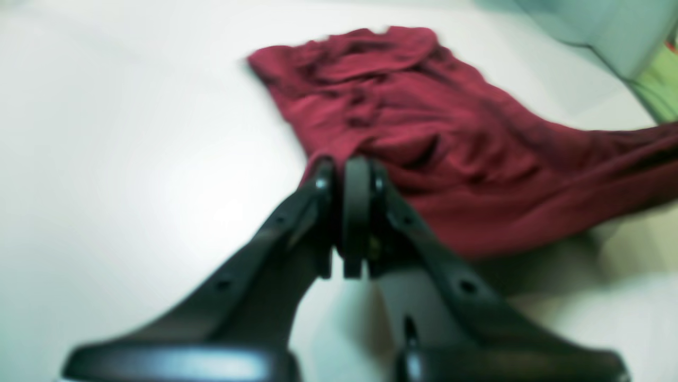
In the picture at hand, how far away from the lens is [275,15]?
44.9 cm

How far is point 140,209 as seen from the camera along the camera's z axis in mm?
233

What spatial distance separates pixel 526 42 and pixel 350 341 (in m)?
0.568

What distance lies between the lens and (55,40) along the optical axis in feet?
1.164

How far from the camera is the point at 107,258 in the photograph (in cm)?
20.8

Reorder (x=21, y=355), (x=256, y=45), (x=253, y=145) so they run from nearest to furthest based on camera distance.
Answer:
(x=21, y=355) < (x=253, y=145) < (x=256, y=45)

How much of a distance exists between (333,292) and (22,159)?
30.0 centimetres

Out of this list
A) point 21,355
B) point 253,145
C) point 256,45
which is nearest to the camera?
point 21,355

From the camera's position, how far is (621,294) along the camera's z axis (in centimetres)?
23.5

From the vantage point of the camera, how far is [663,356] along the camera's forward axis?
8.18 inches

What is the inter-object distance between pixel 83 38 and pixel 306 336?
45.9 centimetres

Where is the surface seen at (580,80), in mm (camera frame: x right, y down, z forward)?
(368, -177, 443)

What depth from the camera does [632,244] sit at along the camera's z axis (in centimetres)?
26.5

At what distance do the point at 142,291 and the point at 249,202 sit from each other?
0.097 metres

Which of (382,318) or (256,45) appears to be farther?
(256,45)

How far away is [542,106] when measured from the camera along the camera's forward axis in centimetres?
39.0

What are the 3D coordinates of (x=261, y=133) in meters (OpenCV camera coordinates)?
(-0.086, -0.062, 0.296)

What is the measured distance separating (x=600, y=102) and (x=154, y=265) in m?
0.580

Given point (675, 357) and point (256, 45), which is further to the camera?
point (256, 45)

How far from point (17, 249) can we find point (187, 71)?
0.781 ft

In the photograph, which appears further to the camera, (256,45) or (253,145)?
(256,45)

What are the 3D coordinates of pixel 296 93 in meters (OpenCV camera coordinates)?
(-0.052, -0.108, 0.308)

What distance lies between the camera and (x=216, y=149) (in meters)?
0.278
